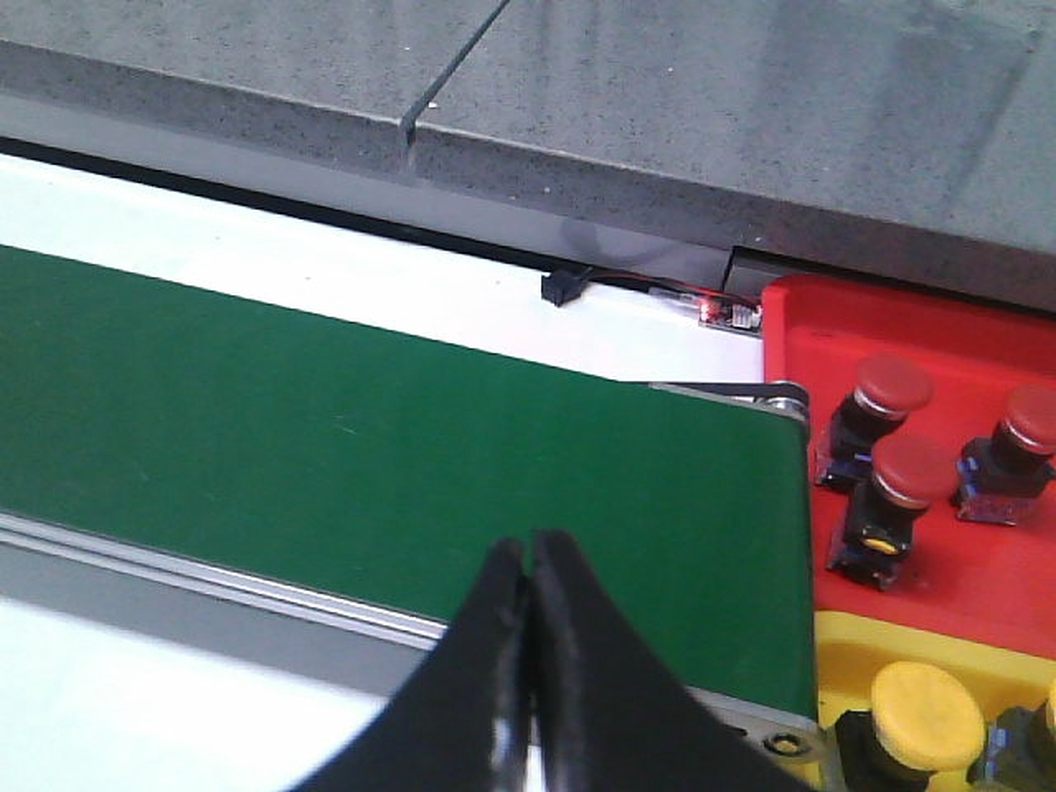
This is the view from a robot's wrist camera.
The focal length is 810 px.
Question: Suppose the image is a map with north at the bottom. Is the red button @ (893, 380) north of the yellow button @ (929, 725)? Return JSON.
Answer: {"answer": "no"}

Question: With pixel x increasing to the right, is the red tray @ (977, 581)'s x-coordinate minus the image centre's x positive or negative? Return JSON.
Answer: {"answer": "positive"}

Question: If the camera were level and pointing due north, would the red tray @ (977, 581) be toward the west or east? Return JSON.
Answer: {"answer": "east"}

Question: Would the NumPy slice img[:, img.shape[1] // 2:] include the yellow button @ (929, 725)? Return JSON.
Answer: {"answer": "yes"}

